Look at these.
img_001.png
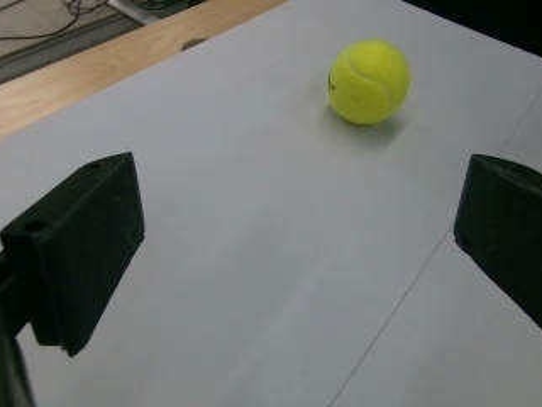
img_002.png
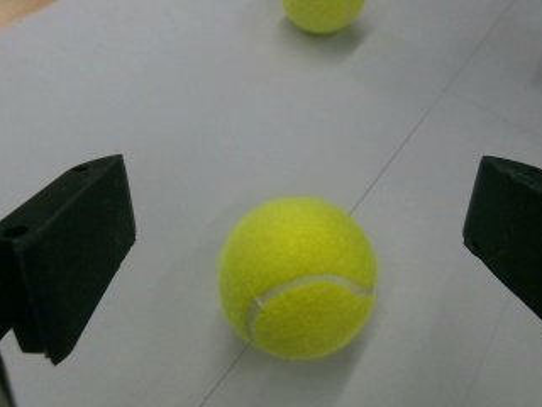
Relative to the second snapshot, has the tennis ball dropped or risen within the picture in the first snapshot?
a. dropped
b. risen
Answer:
b. risen
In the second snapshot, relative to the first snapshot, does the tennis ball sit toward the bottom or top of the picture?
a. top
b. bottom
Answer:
b. bottom
